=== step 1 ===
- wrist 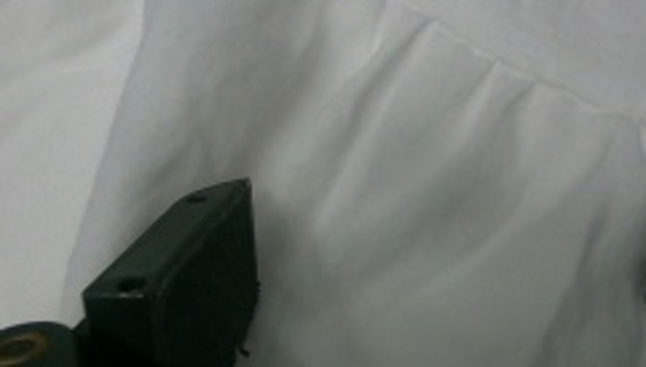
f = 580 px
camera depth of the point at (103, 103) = 0.165 m
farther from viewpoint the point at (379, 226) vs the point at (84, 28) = The point at (84, 28)
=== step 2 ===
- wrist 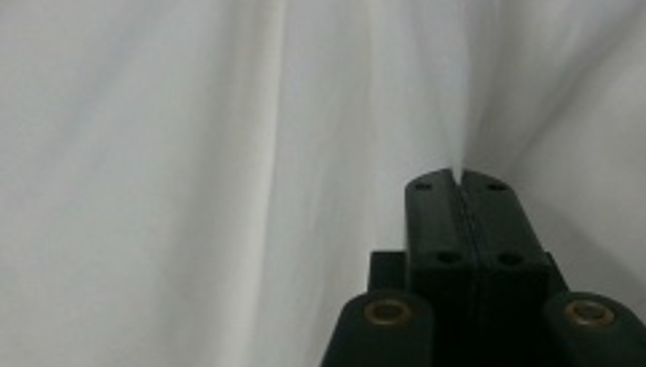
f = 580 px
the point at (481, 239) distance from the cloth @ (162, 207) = 0.121 m
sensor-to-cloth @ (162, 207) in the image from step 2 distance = 0.183 m
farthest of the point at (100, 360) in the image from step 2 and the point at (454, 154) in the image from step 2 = The point at (100, 360) in the image from step 2
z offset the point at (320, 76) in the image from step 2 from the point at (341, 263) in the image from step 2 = 0.029 m
